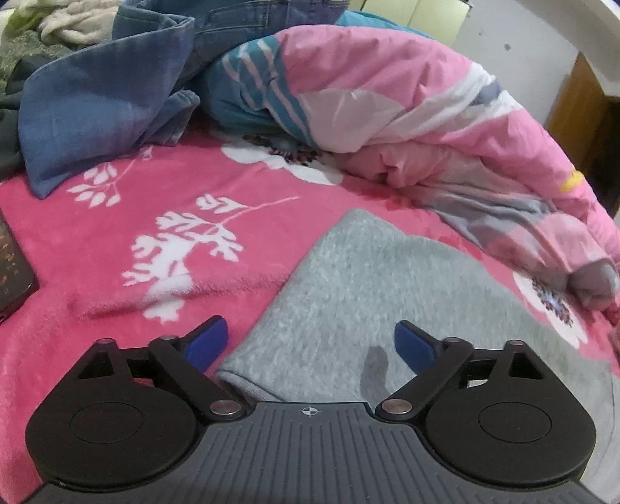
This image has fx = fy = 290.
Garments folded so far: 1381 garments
Q1. depth of the plush pink floral blanket at (116, 240)
(in centimetres)
A1. approximately 16.4 cm

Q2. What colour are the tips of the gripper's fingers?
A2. The fingertips are dark blue.

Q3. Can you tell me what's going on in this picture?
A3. A two-fingered gripper with blue tips is held over a grey piece of fabric on a bed with a pink patterned cover, with denim and a bundled pink, white and blue blanket behind it.

Q4. The spot at pixel (183, 260) vs the spot at pixel (448, 309): is the first one nearer the camera? Reply YES or NO.
A4. YES

Q5. Is the spot at pixel (495, 238) set back farther from the camera than the spot at pixel (94, 199)? Reply YES or NO.
A5. YES

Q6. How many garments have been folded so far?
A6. So far, 1381 garments have been folded.

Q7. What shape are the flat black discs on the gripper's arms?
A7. They are round.

Q8. Does the spot at pixel (322, 205) or the spot at pixel (491, 287) sit farther from the camera?
A8. the spot at pixel (322, 205)

